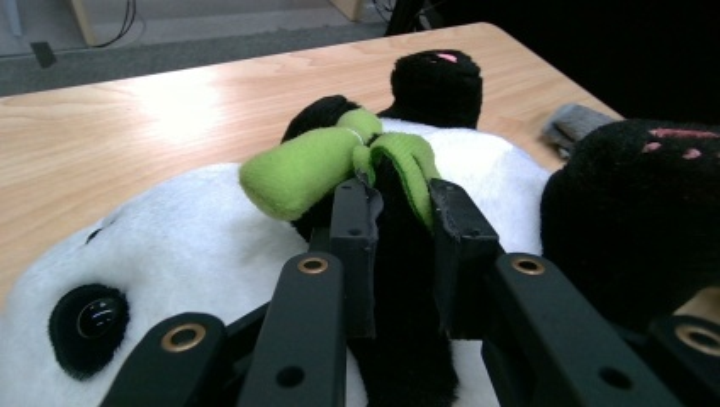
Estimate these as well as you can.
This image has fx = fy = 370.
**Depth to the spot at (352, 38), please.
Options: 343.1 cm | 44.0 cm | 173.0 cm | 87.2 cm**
173.0 cm

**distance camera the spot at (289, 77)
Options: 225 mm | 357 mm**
357 mm

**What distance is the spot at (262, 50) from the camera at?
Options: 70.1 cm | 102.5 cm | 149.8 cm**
149.8 cm

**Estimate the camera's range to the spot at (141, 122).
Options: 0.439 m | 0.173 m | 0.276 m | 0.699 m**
0.276 m

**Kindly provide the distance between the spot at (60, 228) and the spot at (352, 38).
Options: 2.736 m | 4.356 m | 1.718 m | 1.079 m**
1.718 m

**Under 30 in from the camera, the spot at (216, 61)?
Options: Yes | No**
No

